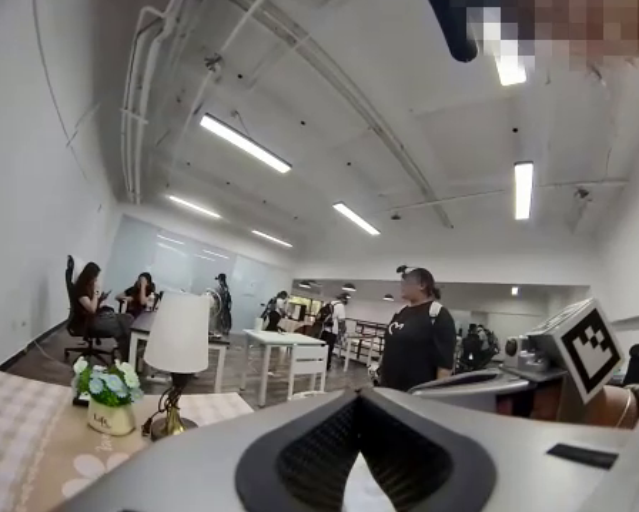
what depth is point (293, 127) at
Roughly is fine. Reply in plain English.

It's 8 ft away.

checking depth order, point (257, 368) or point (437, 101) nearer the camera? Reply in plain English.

It looks like point (437, 101) is nearer.

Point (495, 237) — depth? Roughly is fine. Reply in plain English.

The depth is 10 ft.

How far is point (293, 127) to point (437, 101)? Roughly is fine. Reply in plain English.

Somewhere around 5 ft.

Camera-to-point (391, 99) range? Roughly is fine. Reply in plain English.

Maybe 6 ft.

